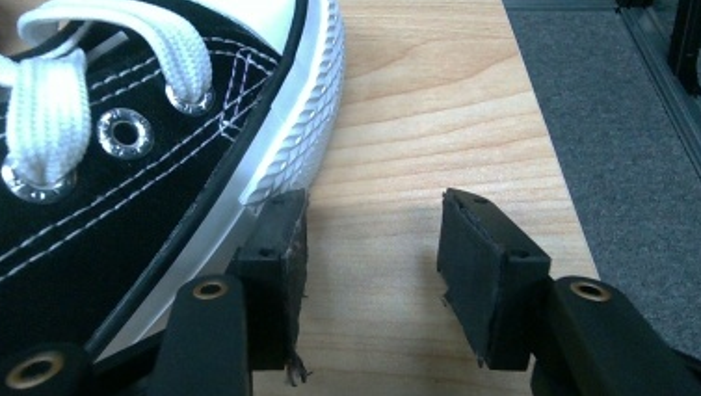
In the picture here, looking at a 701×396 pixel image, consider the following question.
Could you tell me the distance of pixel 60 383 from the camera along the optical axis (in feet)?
0.153

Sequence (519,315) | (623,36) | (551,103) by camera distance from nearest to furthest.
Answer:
1. (519,315)
2. (551,103)
3. (623,36)

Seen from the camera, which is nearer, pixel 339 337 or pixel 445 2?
pixel 339 337

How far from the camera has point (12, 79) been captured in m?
0.071

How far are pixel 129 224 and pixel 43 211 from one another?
1.5cm

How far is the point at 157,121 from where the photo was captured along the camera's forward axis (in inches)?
3.36

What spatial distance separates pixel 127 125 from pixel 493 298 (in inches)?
3.09

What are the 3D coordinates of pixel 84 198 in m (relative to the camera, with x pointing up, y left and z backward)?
(0.000, 0.049, -0.073)

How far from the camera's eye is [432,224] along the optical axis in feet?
0.397

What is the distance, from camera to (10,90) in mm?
71

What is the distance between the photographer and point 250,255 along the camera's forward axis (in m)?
0.068

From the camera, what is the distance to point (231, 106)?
9.9 cm

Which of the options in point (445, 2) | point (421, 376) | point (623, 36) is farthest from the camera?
point (623, 36)

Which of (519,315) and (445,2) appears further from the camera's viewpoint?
(445,2)

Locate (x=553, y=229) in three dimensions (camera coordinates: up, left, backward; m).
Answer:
(-0.009, -0.059, -0.119)

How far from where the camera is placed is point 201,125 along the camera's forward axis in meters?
0.093

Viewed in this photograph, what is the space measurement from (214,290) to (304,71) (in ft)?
0.236

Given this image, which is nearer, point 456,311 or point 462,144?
point 456,311

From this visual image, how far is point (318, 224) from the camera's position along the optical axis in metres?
0.121

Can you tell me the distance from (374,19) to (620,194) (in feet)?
2.821

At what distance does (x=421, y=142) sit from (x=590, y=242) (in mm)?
784

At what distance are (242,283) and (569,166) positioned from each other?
3.099 ft

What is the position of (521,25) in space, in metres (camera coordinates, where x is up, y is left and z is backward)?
(0.471, -0.464, -1.123)
